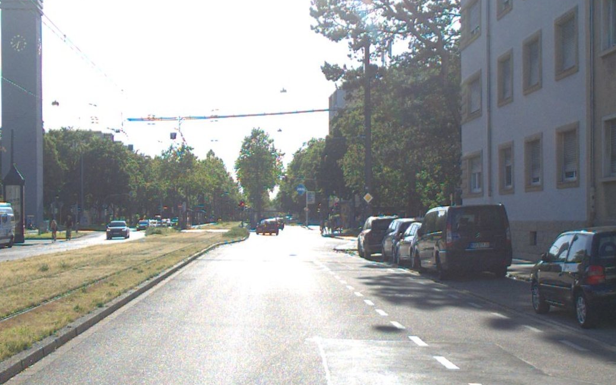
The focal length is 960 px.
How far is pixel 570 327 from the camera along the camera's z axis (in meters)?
15.2

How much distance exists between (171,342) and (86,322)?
1936 mm

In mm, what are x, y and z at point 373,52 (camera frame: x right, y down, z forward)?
(3706, -7536, 54735)

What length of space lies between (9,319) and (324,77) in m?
44.5

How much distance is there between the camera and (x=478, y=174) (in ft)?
135

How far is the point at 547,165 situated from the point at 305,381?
22.6m

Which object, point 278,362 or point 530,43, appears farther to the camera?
point 530,43

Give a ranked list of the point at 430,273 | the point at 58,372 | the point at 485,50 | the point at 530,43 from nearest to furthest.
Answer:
the point at 58,372
the point at 430,273
the point at 530,43
the point at 485,50

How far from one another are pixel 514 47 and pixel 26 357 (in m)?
27.3

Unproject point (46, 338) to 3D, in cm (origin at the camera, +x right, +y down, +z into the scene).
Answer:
(-317, 168, 1153)

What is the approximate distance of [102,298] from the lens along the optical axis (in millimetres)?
16962

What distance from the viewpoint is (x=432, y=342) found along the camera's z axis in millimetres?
13135

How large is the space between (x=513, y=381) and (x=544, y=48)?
74.3 feet

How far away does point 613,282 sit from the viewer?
48.4 feet

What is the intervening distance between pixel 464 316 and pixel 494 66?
22.0 metres

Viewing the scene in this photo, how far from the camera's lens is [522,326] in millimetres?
15261

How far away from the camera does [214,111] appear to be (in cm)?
5346

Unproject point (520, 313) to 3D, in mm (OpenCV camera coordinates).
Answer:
(3879, 2104, 17606)

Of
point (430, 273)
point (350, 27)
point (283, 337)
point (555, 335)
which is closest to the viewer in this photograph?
point (283, 337)

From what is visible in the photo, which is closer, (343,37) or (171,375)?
(171,375)

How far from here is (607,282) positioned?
14.6 metres

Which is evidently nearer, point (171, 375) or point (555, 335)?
point (171, 375)

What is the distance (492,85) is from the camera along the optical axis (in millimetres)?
37581
